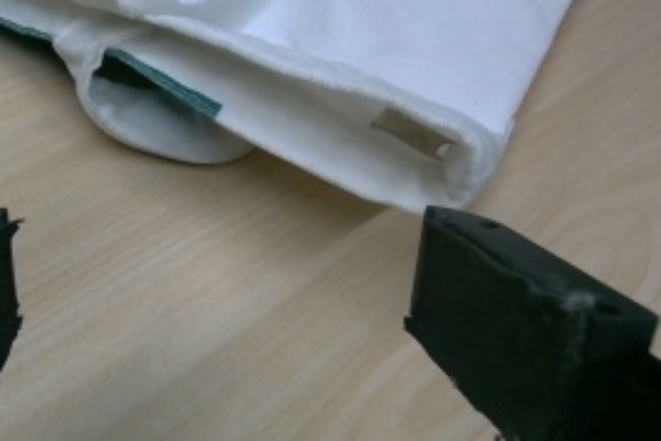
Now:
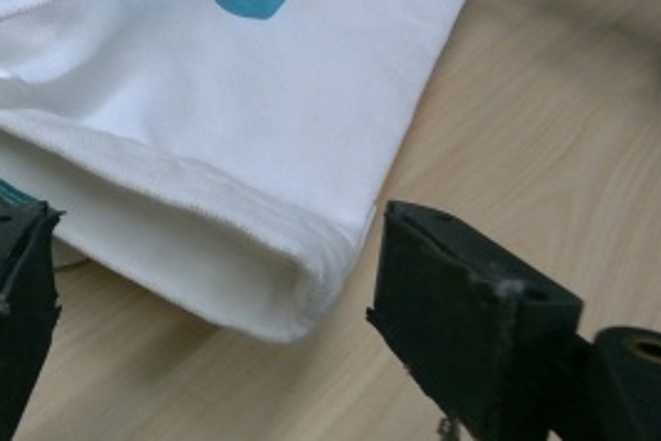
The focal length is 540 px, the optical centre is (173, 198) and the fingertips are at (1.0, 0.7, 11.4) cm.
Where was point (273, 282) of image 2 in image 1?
[421, 172]
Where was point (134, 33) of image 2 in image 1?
out of view
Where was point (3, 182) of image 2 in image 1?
[171, 78]
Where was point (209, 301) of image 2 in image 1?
[363, 182]
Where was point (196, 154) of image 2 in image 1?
[342, 60]
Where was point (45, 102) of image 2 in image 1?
[199, 17]
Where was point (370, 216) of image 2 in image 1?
[509, 127]
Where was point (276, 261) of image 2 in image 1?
[421, 153]
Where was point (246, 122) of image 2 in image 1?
[381, 43]
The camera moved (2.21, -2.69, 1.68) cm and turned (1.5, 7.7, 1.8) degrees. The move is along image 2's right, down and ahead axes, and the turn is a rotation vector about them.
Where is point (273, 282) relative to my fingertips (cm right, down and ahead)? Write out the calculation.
In image 1: (421, 172)
Lens distortion: small
Without the rotation = (421, 172) rotated by (-1.5, -7.7, -1.8) degrees = (337, 181)
Disparity in y = 181 - 282 = -101 px
Pixels from centre = 181 - 198 = -17 px
Depth = (focal length * move down - pixels from centre * move ahead) / disparity = (540 * (-2.69) - (-17) * 1.68) / (-101) = (-1452.6 - (-28.56)) / (-101) = -1424.04 / (-101) = 14.1 cm
Right of the camera = (x - centre x) * depth / focal length = (273 - 173) * 14.1 / 540 = 2.6 cm
Down from the camera = (y - centre y) * depth / focal length = (282 - 198) * 14.1 / 540 = 2.2 cm
From the fingertips = (right, down, depth) - fingertips = (2.6, 2.2, 14.1) - (1.0, 0.7, 11.4) = (1.6, 1.5, 2.7) cm
Would closing now pinch that exact spot? no
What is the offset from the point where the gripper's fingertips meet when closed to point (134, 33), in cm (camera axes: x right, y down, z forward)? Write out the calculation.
In image 1: out of view, so can't triangulate
Depth ~ 20.2 cm
Right of the camera = (x - centre x) * depth / focal length = (134 - 173) * 20.2 / 540 = -1.5 cm
Down from the camera = (y - centre y) * depth / focal length = (33 - 198) * 20.2 / 540 = -6.2 cm
From the fingertips = (right, down, depth) - fingertips = (-1.5, -6.2, 20.2) - (1.0, 0.7, 11.4) = (-2.5, -6.9, 8.8) cm
Would closing now pinch that exact spot? no
